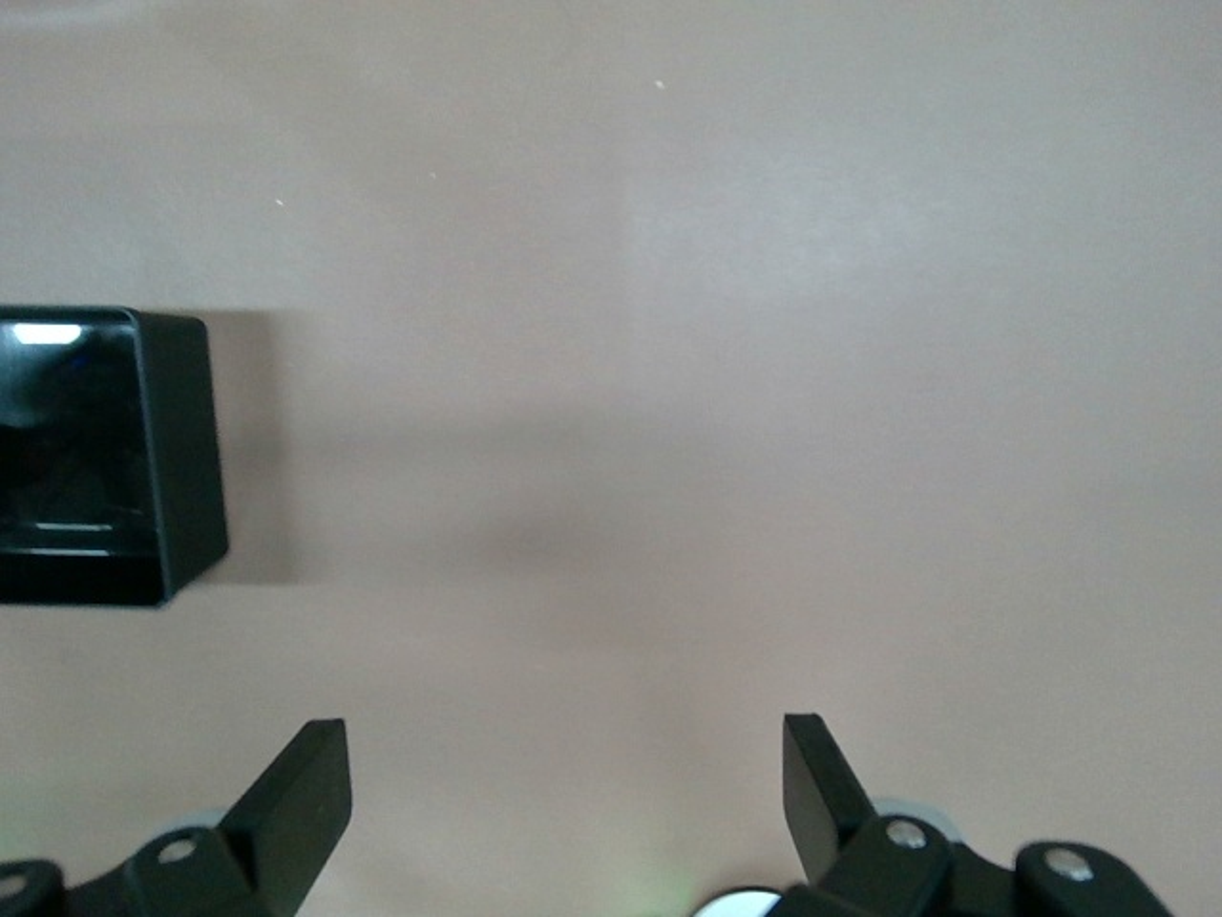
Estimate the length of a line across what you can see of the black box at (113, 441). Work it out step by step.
Physical size ≈ 25.3 cm
Opposite edges: (113, 308), (113, 604)
Size in pixels = 604 - 308 = 296 px
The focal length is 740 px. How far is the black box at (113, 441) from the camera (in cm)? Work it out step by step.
Depth = focal length × physical size / size in pixels = 740 × 25.3 / 296 = 63.2 cm
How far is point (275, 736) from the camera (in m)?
0.736
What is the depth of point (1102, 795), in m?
0.678
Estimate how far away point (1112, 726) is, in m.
0.663
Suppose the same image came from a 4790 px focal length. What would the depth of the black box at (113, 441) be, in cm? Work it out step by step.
Depth = focal length × physical size / size in pixels = 4790 × 25.3 / 296 = 409.4 cm
